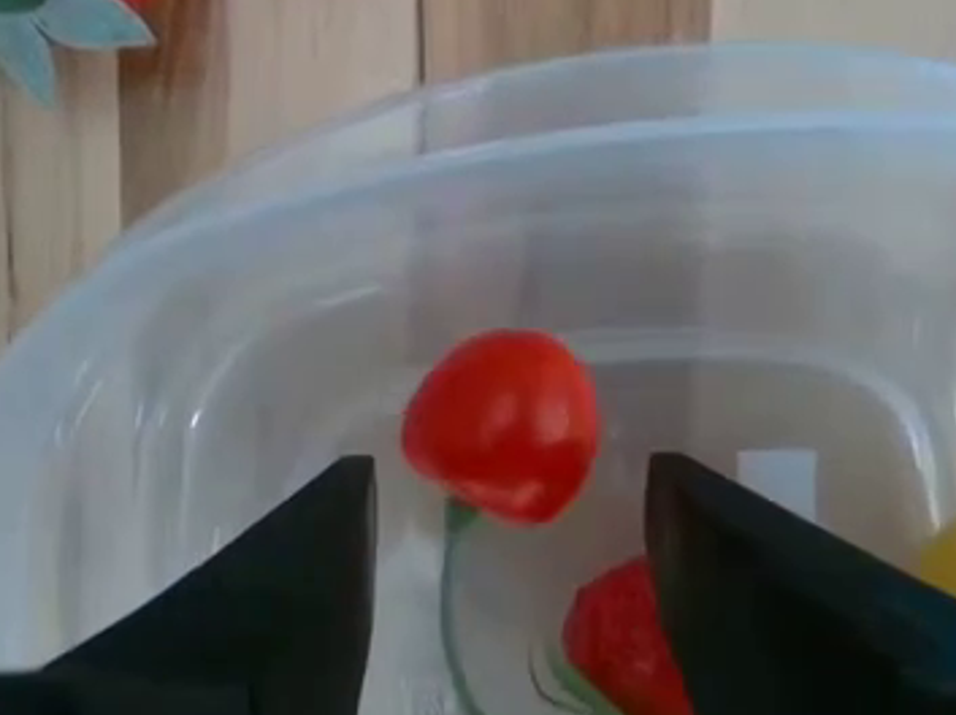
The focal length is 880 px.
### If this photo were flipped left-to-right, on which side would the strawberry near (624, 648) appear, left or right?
Left

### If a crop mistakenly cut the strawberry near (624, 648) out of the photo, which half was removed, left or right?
Right

